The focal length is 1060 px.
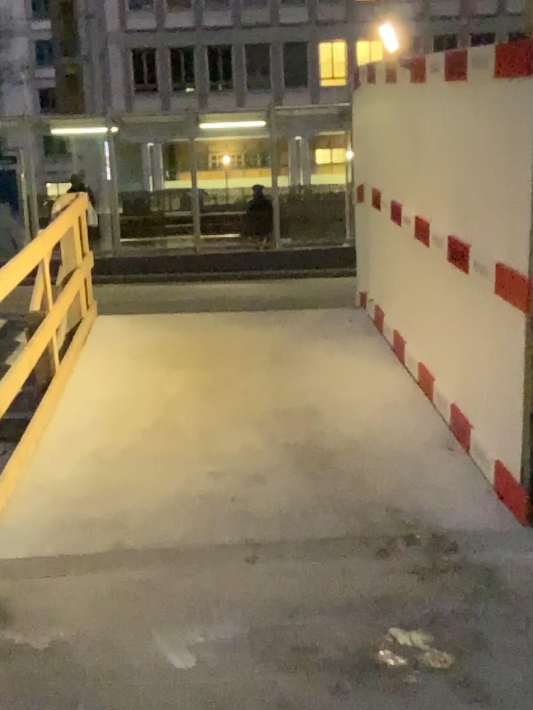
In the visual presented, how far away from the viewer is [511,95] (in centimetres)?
468

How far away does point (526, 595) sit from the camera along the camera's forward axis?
12.8ft

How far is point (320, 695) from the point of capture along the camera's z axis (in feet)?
10.5

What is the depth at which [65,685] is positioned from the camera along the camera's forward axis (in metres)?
3.32

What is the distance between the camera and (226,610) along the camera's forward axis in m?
3.90

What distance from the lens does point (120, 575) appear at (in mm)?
4295
